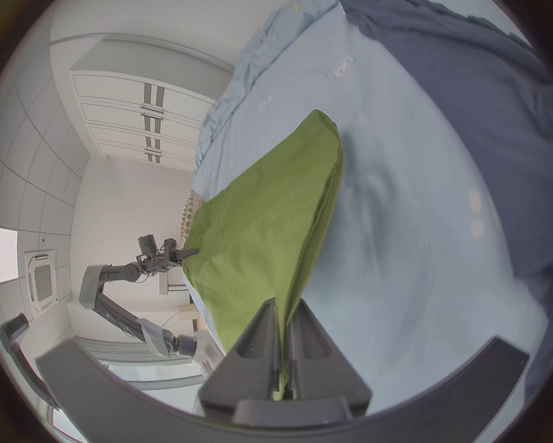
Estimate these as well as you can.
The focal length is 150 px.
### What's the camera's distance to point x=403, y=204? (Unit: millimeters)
102 millimeters.

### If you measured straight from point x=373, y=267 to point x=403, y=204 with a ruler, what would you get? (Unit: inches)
2.3 inches.

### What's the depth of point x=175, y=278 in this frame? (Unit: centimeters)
301.2 centimeters.

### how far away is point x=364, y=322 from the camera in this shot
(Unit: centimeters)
11.1 centimeters.

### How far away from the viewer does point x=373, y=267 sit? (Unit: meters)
0.116 meters.

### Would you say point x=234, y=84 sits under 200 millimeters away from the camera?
No.

